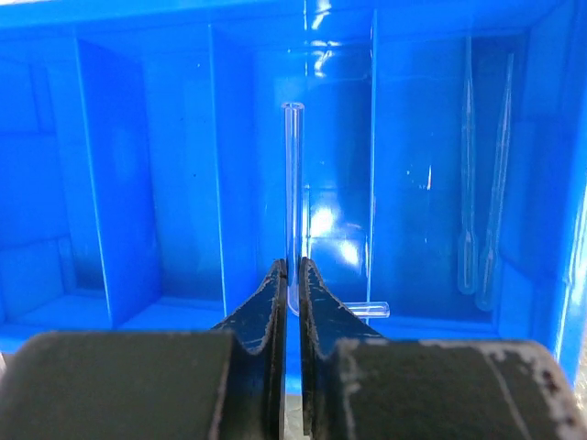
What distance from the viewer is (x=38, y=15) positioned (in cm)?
17.8

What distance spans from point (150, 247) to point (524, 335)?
0.803 feet

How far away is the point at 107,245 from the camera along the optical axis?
0.22 m

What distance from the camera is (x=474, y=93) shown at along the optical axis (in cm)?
21.3

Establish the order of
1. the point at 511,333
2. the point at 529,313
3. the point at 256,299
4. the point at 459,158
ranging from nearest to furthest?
the point at 256,299 < the point at 529,313 < the point at 511,333 < the point at 459,158

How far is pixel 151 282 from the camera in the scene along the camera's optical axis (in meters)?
0.27

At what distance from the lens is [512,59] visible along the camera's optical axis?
205 mm

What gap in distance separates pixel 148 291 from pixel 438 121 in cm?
23.3

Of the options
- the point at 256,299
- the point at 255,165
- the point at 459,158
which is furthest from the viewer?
the point at 255,165

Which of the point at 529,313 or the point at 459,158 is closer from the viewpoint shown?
the point at 529,313

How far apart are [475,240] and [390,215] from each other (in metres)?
0.06

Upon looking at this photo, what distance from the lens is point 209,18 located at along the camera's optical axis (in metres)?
0.17

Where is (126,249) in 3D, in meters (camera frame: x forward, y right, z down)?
(0.240, -0.116, 0.019)

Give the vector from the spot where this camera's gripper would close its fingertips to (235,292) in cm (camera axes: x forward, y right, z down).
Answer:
(7.0, -3.7, 2.4)

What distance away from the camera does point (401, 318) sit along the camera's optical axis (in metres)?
0.25

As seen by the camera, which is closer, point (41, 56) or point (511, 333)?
point (511, 333)

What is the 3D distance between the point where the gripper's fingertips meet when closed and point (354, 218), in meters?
0.10

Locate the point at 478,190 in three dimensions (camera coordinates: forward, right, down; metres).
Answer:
(0.223, 0.112, -0.019)

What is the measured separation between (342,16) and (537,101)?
0.346 feet

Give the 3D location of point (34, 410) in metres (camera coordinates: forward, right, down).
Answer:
(0.030, -0.022, 0.016)

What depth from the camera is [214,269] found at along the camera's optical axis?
0.898 ft

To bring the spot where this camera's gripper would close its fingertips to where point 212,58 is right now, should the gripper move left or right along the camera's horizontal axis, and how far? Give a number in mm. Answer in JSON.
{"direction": "left", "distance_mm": 42}

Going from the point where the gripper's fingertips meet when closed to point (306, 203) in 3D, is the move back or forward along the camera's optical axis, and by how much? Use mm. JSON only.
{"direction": "forward", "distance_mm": 99}

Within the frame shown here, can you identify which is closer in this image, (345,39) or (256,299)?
(256,299)

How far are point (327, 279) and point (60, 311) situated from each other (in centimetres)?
19.8

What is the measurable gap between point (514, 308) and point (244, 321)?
176mm

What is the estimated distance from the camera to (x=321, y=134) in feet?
0.78
